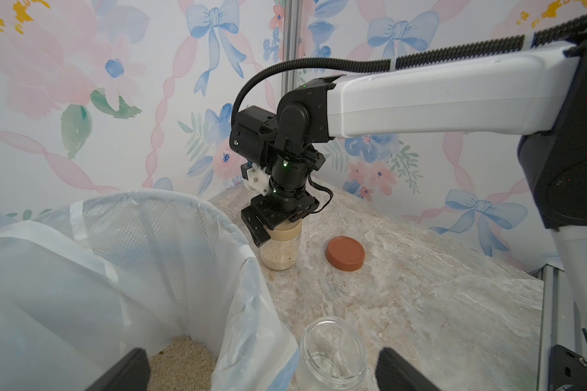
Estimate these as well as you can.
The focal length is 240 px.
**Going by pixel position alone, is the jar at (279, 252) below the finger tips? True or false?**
false

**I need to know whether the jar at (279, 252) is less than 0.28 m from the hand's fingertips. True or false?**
false

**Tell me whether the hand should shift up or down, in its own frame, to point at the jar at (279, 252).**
down

